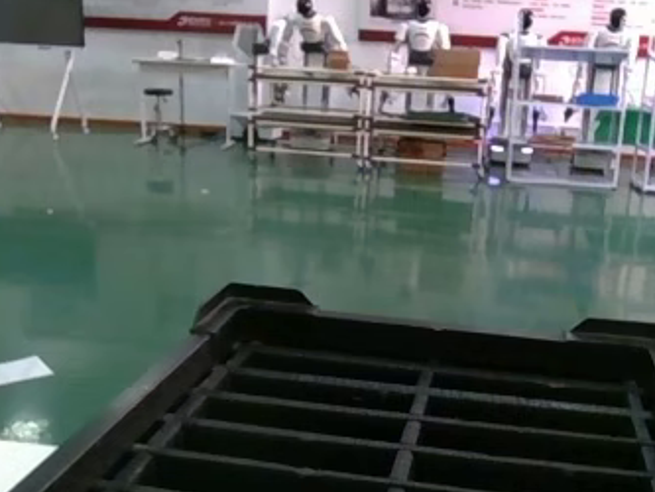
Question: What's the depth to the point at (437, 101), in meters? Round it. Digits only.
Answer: 6.47

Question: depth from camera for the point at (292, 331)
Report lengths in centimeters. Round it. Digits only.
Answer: 57

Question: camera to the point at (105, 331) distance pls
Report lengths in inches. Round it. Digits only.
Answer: 118

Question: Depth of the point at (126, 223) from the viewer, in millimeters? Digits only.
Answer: 4648

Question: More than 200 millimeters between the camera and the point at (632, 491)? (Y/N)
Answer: Y

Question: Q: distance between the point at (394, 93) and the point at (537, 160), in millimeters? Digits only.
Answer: 1325

